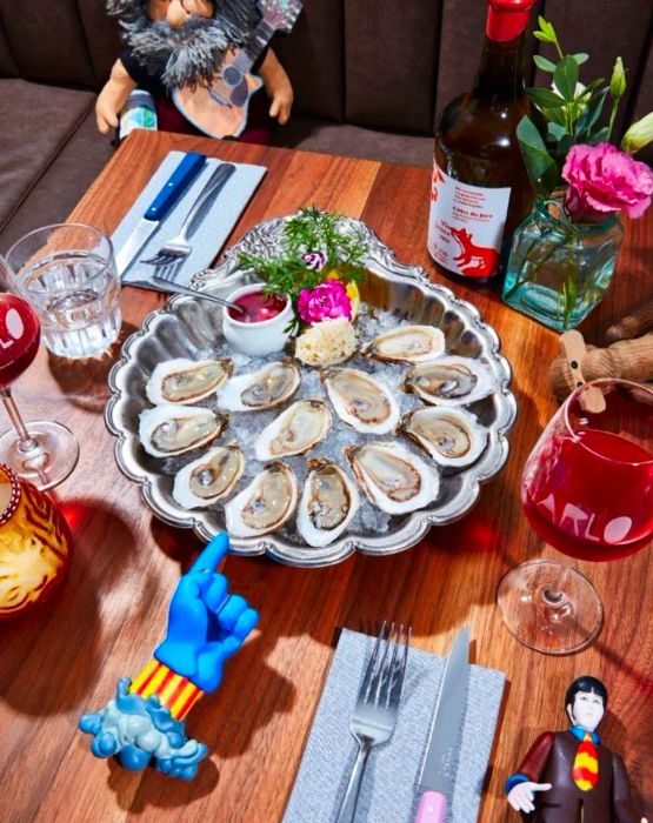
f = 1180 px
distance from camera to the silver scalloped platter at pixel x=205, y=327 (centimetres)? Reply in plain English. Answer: The silver scalloped platter at pixel x=205, y=327 is at a depth of 105.7 cm.
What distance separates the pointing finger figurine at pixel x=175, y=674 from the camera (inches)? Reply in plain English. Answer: Looking through the camera, the pointing finger figurine at pixel x=175, y=674 is about 31.5 in away.
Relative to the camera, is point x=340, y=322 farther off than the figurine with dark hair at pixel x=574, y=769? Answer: yes
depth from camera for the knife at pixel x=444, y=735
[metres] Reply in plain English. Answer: Seen from the camera, the knife at pixel x=444, y=735 lies at a depth of 0.795 m.
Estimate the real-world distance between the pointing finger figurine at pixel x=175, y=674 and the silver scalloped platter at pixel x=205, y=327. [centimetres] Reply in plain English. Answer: The distance separating the pointing finger figurine at pixel x=175, y=674 and the silver scalloped platter at pixel x=205, y=327 is roughly 36.1 cm.
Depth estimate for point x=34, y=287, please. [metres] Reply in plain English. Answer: Along the camera's viewing axis, point x=34, y=287 is 1.082 m out.
